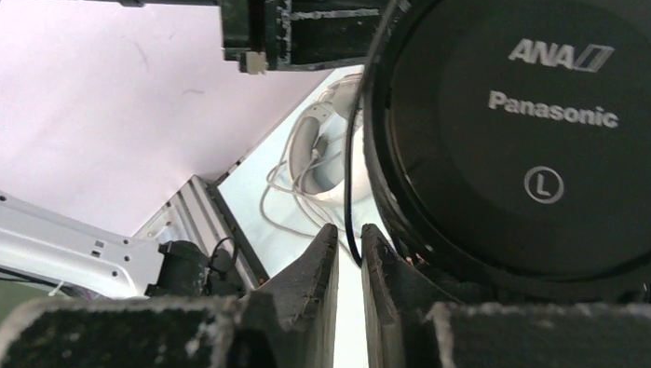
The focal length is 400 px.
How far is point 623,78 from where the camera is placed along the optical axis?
0.104 metres

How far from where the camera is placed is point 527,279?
99 mm

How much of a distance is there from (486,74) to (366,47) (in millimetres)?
90

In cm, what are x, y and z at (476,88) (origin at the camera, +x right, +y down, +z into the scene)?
(4.3, -2.7, 11.0)

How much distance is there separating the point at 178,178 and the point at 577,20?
2.473 ft

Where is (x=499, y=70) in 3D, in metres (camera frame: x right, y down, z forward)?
(0.049, -0.032, 0.110)

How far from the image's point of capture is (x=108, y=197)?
2.401 ft

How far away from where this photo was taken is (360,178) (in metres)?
0.479

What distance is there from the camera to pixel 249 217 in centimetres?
64.2

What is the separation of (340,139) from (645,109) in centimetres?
52.0

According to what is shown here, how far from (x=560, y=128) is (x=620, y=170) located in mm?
19

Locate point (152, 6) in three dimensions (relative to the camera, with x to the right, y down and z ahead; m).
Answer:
(-0.253, -0.260, 0.602)

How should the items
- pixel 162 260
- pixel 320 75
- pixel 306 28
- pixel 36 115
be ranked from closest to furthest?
pixel 306 28
pixel 162 260
pixel 36 115
pixel 320 75

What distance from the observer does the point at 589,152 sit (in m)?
0.102

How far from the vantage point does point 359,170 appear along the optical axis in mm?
476

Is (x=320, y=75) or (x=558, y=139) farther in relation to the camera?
(x=320, y=75)

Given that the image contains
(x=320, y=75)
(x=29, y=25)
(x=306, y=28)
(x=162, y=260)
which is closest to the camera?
(x=306, y=28)

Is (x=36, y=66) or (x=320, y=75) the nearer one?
(x=36, y=66)

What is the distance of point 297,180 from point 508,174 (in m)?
0.463

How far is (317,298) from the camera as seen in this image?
82 millimetres

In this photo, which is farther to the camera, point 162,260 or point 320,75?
point 320,75

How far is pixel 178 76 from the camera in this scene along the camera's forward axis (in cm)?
67.5

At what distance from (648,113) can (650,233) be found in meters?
0.033
